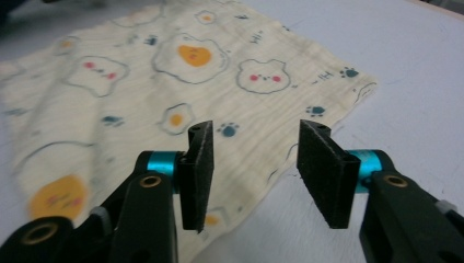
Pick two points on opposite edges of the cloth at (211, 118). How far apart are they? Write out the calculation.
True span ~ 30.0 cm
Endpoints: (18, 185), (357, 69)
Span in the image = sqrt((357 - 18)**2 + (185 - 69)**2) = 358 px
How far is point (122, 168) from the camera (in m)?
0.171
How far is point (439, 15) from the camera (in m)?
0.304
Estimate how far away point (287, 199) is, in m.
0.156
